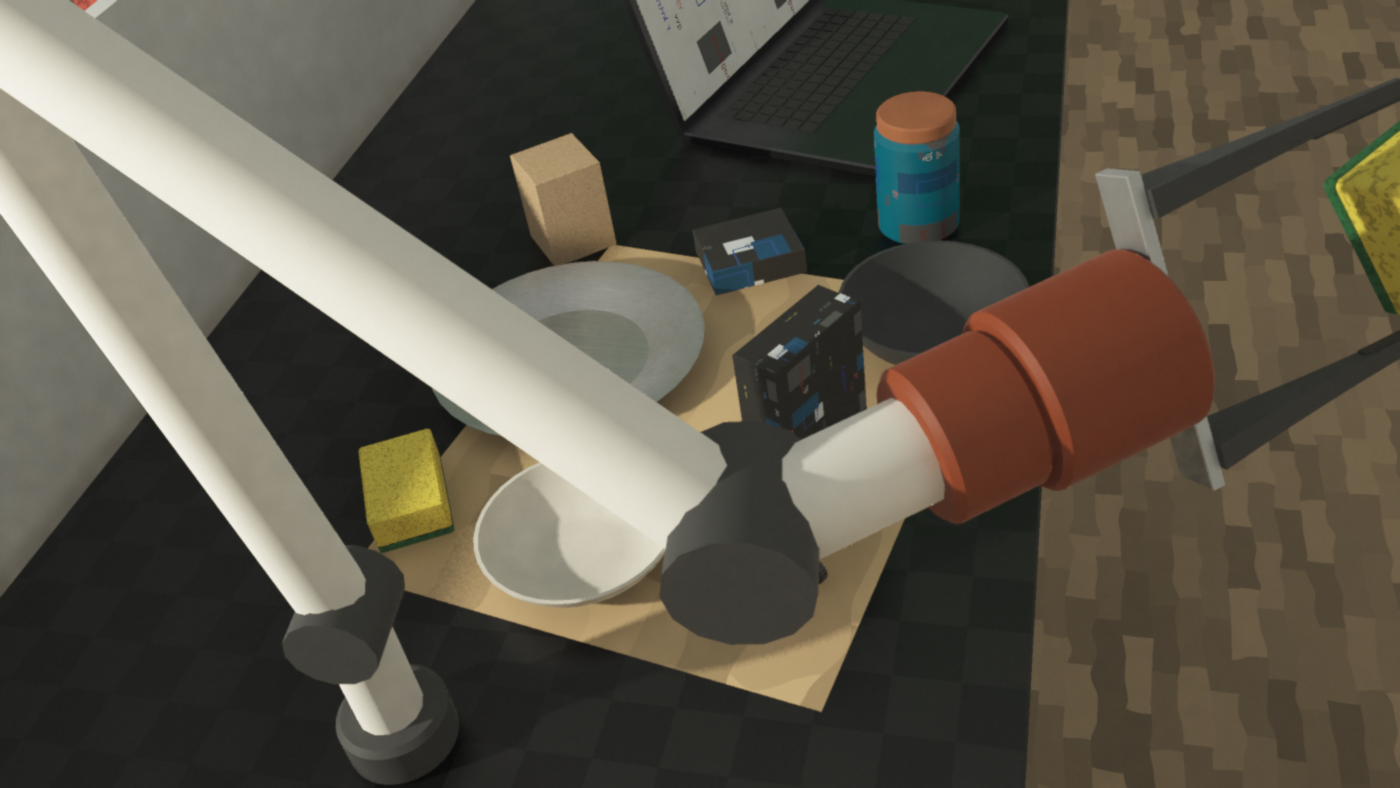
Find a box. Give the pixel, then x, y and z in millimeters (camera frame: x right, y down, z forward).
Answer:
(749,251), at (44, -126, 1144)

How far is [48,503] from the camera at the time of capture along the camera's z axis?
105.7 cm

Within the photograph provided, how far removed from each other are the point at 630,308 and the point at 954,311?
27.9 centimetres

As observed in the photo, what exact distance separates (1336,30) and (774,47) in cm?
201.3

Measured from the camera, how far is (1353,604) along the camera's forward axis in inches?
68.70

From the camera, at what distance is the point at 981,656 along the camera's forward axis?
82.1 cm

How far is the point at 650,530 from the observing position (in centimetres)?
45.3

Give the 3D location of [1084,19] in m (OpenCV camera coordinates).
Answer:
(0.921, -0.897, 3.096)

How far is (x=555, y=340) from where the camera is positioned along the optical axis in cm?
46.0

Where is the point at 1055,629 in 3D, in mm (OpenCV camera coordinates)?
(489, 324, 1778)

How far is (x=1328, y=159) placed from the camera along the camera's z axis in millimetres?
2530

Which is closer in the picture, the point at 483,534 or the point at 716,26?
the point at 483,534

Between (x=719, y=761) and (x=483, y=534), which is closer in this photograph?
(x=719, y=761)

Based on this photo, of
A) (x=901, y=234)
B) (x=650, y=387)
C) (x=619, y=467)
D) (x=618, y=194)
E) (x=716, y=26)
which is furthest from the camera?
(x=716, y=26)

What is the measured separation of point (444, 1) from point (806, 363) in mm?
1073

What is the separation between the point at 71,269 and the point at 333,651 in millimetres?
263

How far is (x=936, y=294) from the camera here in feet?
3.566

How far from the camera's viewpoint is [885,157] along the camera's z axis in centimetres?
111.3
